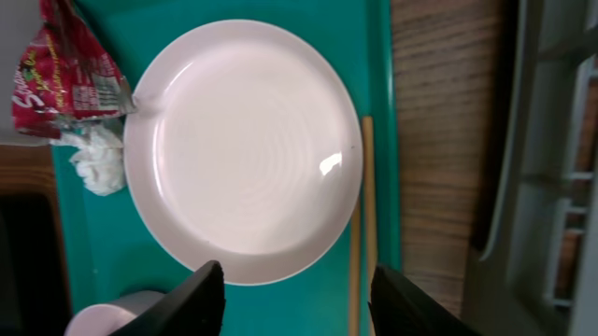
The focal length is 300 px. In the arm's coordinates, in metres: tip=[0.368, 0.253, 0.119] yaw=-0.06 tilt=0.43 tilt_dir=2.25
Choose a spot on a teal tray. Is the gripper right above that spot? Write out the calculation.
Teal tray: pixel (369, 56)
Where the gripper would land: (346, 201)
Gap right in the image ≈ 0.010 m
Gap up in the image ≈ 0.094 m
Image right, in the arm's axes = (cos(yaw), sin(yaw)) = (cos(-0.06), sin(-0.06)) = (0.998, -0.060)
Image up, in the arm's axes = (-sin(yaw), cos(yaw)) = (0.060, 0.998)
Move = gap right × image right + gap up × image up = 0.010 × (0.998, -0.060) + 0.094 × (0.060, 0.998) = (0.016, 0.093) m
Target = tip + move = (0.368, 0.253) + (0.016, 0.093) = (0.384, 0.346) m
Length of the move = √(0.016² + 0.093²) = 0.094 m
Lined up (within 0.02 m)? 0.094 ≥ 0.02, so no
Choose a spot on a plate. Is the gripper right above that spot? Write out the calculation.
Plate: pixel (244, 140)
Where the gripper would land: (346, 201)
Gap right in the image ≈ -0.078 m
Gap up in the image ≈ 0.038 m
Image right, in the arm's axes = (cos(yaw), sin(yaw)) = (cos(-0.06), sin(-0.06)) = (0.998, -0.060)
Image up, in the arm's axes = (-sin(yaw), cos(yaw)) = (0.060, 0.998)
Move = gap right × image right + gap up × image up = -0.078 × (0.998, -0.060) + 0.038 × (0.060, 0.998) = (-0.076, 0.043) m
Target = tip + move = (0.368, 0.253) + (-0.076, 0.043) = (0.292, 0.296) m
Length of the move = √((-0.076)² + 0.043²) = 0.087 m
Lined up (within 0.02 m)? 0.087 ≥ 0.02, so no
